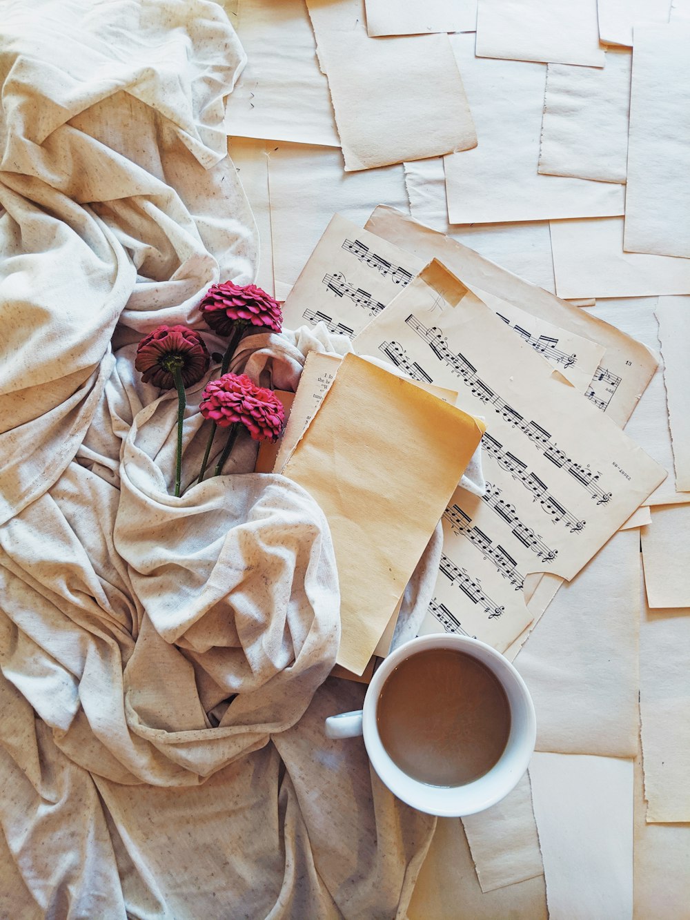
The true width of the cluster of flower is 7.9 centimeters.
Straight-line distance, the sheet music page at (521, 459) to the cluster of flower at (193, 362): 22.8 centimeters.
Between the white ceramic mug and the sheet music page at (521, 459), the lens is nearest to the white ceramic mug.
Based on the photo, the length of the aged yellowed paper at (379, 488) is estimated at 18.7 centimeters.
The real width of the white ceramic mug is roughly 10.1 centimeters.
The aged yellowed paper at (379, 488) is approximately 10.6 centimeters in width.
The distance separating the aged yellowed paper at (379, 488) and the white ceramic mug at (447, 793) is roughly 18.5 centimeters.
